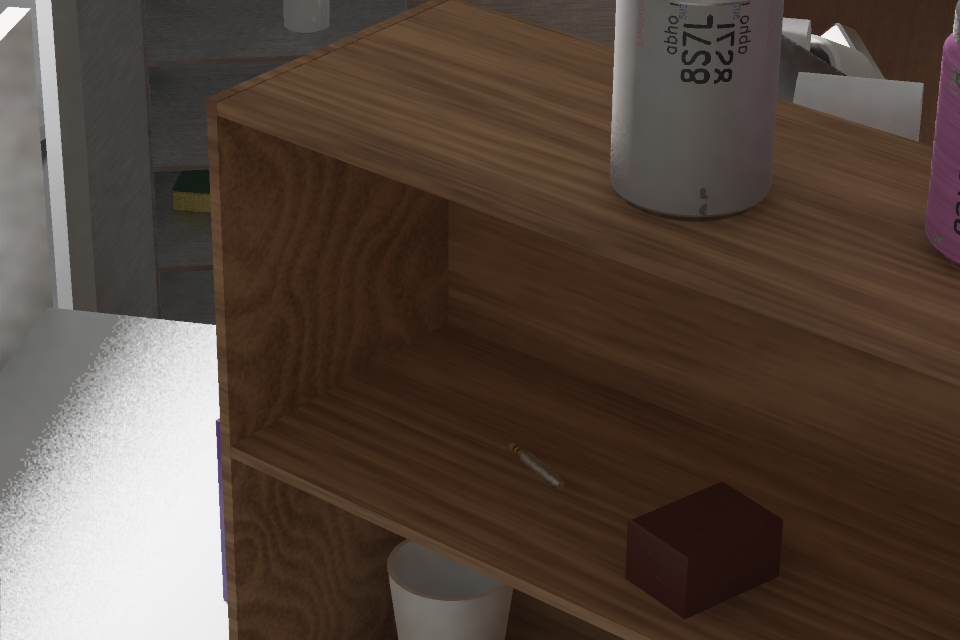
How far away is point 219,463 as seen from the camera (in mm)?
1907

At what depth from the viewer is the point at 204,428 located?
2189 mm

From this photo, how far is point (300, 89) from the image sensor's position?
4.305ft

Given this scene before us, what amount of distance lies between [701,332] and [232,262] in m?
0.25

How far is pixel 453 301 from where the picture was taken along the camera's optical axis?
1.50m

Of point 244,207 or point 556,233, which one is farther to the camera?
point 244,207

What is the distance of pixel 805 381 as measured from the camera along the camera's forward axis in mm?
1359

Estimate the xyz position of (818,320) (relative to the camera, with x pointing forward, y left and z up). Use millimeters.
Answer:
(1105, -142, 0)

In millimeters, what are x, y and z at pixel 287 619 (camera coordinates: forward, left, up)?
(1480, 108, -168)

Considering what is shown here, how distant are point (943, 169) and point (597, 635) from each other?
48.6 centimetres

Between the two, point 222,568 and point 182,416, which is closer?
point 222,568

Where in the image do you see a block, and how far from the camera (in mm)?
(703, 549), 1245 mm

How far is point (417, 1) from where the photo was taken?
362.7cm

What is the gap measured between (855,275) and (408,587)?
1.372 feet

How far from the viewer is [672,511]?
50.15 inches

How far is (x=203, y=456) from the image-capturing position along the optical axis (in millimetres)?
2150

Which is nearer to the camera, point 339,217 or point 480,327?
point 339,217

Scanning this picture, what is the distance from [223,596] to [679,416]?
636 millimetres
